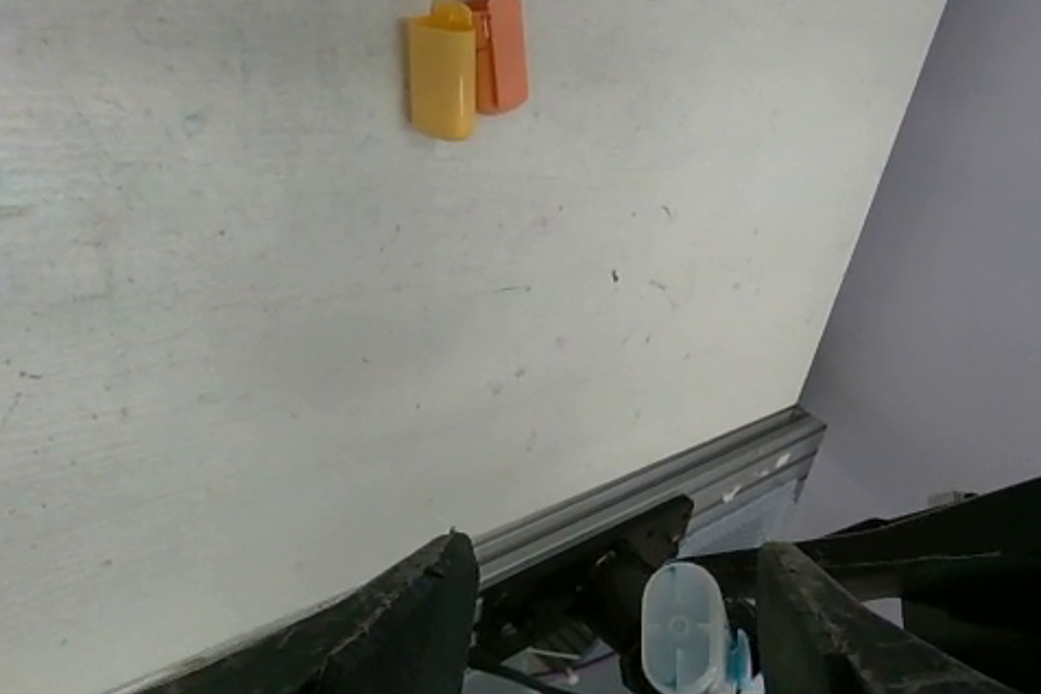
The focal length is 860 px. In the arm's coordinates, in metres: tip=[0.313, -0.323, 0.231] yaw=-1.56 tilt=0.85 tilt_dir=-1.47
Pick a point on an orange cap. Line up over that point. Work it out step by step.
Orange cap: pixel (500, 53)
Spot straight below the gripper: (82, 162)
Gap right in the picture ~ 0.141 m
Gap up in the picture ~ -0.005 m (measured parallel to the ground, though from here the point appears above the landing spot)
Picture right, in the arm's axes = (cos(yaw), sin(yaw)) = (cos(-1.56), sin(-1.56)) = (0.011, -1.000)
Picture up, in the arm's axes = (-sin(yaw), cos(yaw)) = (1.000, 0.011)
Move = gap right * picture right + gap up * picture up = 0.141 * (0.011, -1.000) + (-0.005) * (1.000, 0.011) = (-0.003, -0.141) m
Goal = tip + move = (0.313, -0.323) + (-0.003, -0.141) = (0.310, -0.464) m
Length of the move = sqrt((-0.003)**2 + (-0.141)**2) = 0.141 m
Already lined up (within 0.02 m)? 0.141 >= 0.02, so no
